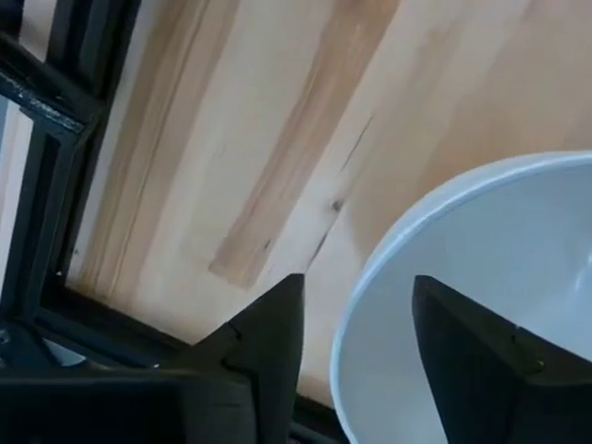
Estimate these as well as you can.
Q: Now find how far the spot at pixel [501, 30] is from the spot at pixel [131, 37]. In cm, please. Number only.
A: 15.4
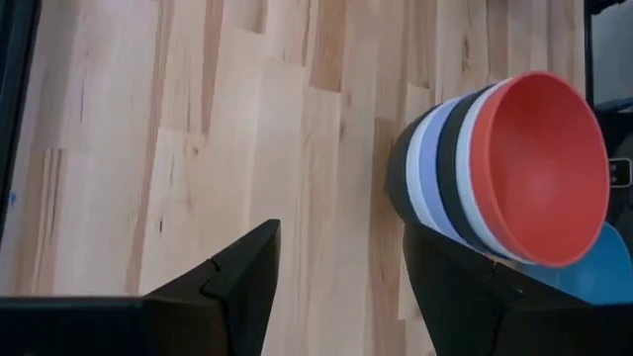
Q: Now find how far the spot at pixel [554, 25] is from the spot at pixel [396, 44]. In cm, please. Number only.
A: 32.4
